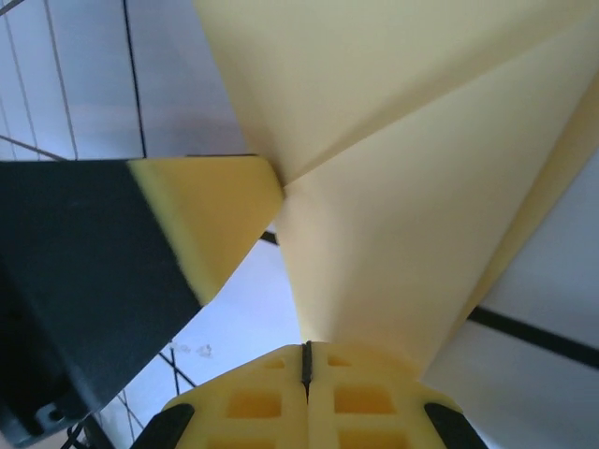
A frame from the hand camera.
Query: In this photo, does pixel (458, 57) lie less than 3 centimetres from the point the shot was taken from? Answer yes or no.
Result: no
Query: In this photo, does pixel (82, 87) lie less than 35 centimetres from the point the shot was taken from? Answer yes or no.
Result: yes
Query: In this photo, does pixel (129, 166) lie less than 4 centimetres from the point the shot was taken from? Answer yes or no.
Result: no
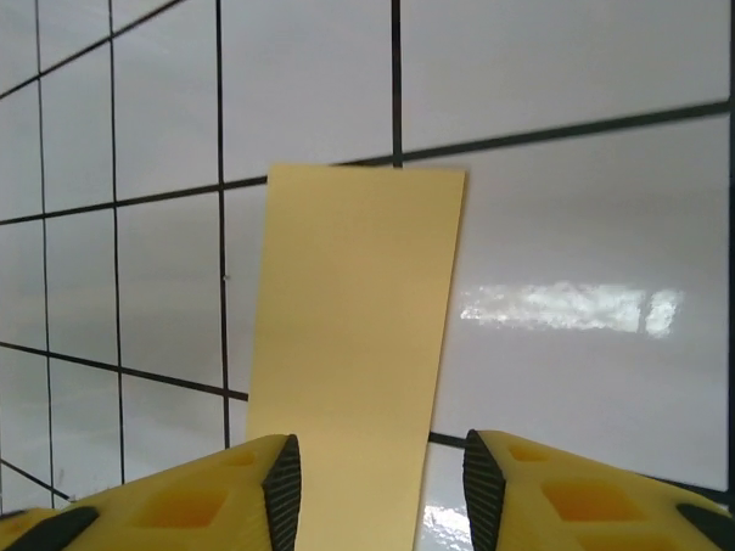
Query: In this photo, does pixel (358, 214) lie less than 9 centimetres from the point the shot was taken from? Answer yes or no.
Result: no
Query: In this photo, does pixel (598, 17) lie less than 20 centimetres from the point the shot was taken from? Answer yes or no.
Result: yes
Query: In this photo, does pixel (303, 99) lie less than 40 centimetres from the point the shot was taken from? Answer yes or no.
Result: yes
